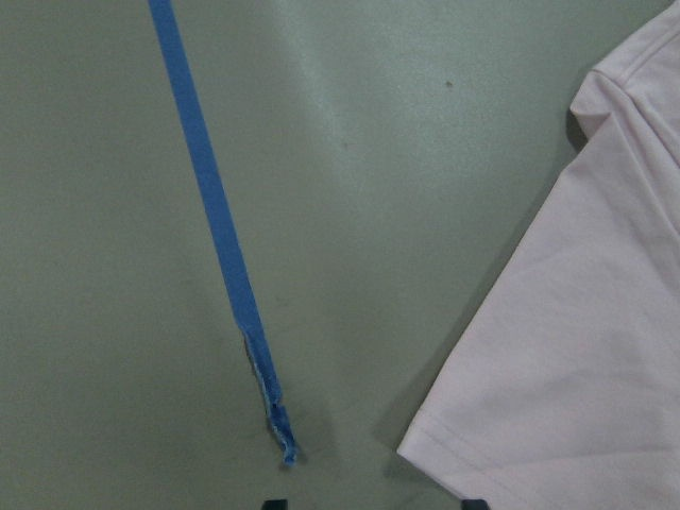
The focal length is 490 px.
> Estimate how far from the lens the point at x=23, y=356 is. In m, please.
0.194
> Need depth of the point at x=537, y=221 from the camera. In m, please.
0.229
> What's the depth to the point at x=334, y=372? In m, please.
0.205
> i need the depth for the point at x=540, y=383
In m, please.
0.213
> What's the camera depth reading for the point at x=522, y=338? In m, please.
0.216
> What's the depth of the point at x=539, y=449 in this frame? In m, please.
0.208
